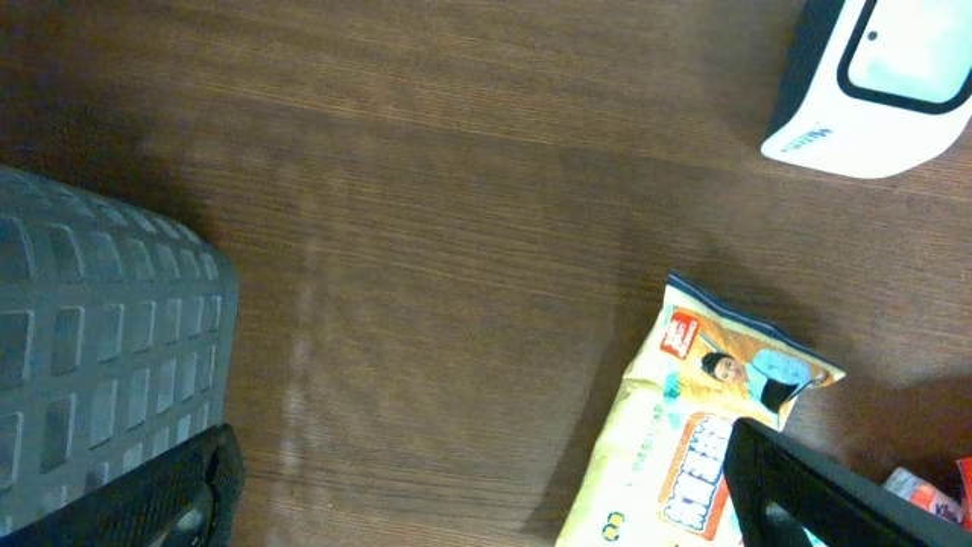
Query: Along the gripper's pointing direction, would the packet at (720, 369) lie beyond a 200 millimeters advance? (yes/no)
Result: No.
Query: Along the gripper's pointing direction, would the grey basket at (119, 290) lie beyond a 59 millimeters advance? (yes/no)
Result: Yes.
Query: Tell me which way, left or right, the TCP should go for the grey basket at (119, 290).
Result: left
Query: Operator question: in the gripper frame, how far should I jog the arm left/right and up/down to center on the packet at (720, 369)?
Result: Right 142 millimeters, down 112 millimeters.
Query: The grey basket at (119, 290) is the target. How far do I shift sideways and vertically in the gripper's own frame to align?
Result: Left 158 millimeters, down 26 millimeters.
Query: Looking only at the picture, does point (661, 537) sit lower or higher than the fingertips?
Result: Lower.
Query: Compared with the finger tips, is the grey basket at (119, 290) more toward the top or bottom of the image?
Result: Top.
